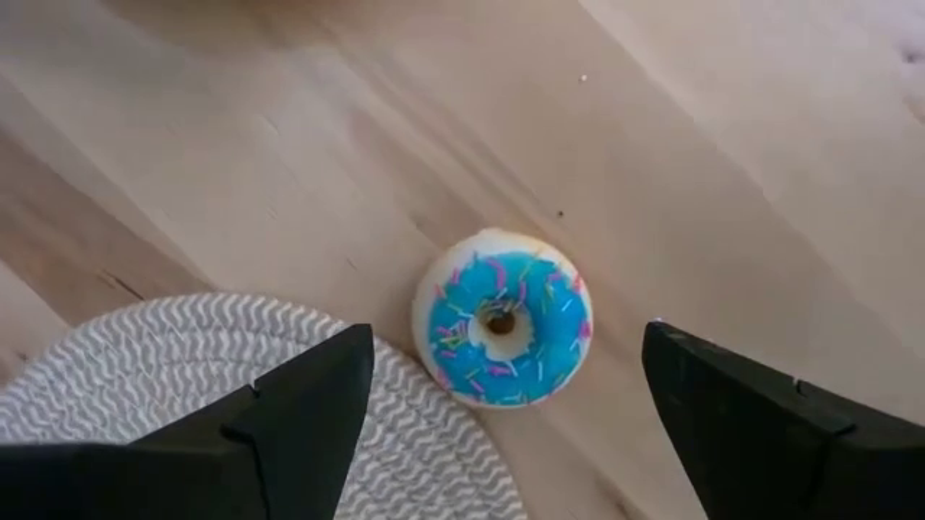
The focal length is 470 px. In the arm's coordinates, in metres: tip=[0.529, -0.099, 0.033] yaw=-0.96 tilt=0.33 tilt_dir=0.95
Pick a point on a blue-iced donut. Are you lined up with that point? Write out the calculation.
Blue-iced donut: pixel (500, 321)
Spot straight below the gripper: (518, 327)
Offset right in the image ≈ -0.005 m
Offset up in the image ≈ 0.001 m
Image right, in the arm's axes = (cos(yaw), sin(yaw)) = (cos(-0.96), sin(-0.96)) = (0.574, -0.819)
Image up, in the arm's axes = (-sin(yaw), cos(yaw)) = (0.819, 0.574)
Move = offset right × image right + offset up × image up = -0.005 × (0.574, -0.819) + 0.001 × (0.819, 0.574) = (-0.002, 0.005) m
Target = tip + move = (0.529, -0.099) + (-0.002, 0.005) = (0.527, -0.094) m
Distance to move = √((-0.002)² + 0.005²) = 0.005 m
Lined up (within 0.02 m)? 0.005 < 0.02, so yes
